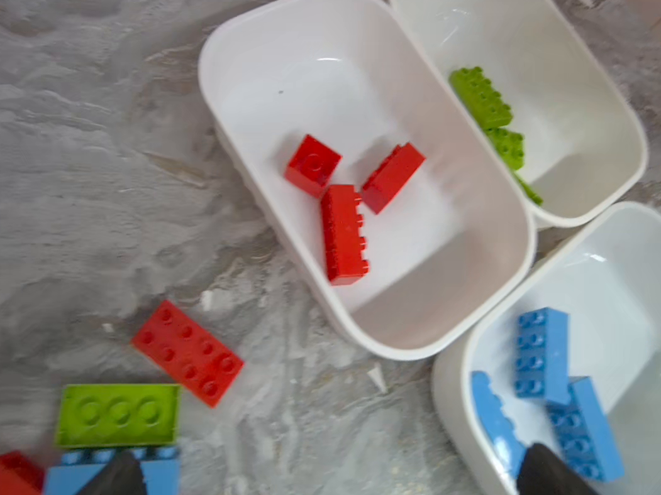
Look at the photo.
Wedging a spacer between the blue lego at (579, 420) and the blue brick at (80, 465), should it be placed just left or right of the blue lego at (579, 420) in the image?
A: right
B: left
B
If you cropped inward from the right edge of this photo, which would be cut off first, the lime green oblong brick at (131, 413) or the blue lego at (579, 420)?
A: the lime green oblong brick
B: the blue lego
B
